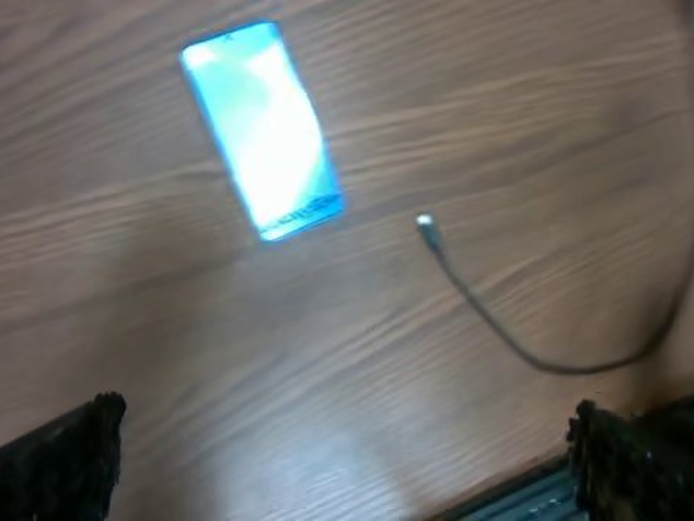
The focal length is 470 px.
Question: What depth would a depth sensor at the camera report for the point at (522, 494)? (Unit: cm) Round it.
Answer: 45 centimeters

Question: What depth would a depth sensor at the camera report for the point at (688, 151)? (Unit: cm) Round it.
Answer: 46 centimeters

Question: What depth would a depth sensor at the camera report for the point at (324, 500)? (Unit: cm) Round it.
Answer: 42 centimeters

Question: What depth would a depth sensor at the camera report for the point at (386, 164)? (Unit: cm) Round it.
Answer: 39 centimeters

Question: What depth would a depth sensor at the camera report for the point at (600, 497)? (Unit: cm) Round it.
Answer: 9 centimeters

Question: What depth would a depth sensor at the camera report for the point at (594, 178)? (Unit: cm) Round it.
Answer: 44 centimeters

